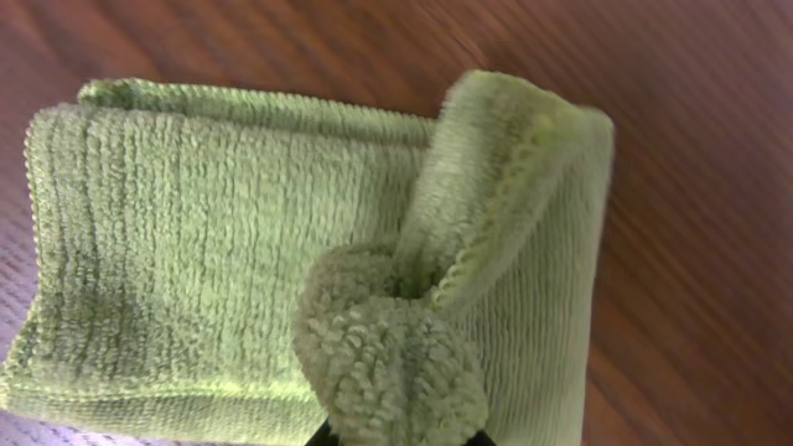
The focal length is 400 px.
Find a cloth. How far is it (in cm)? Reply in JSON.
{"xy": [281, 190], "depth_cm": 12.2}
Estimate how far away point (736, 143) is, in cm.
16.4
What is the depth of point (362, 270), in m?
0.095
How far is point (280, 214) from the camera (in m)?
0.122
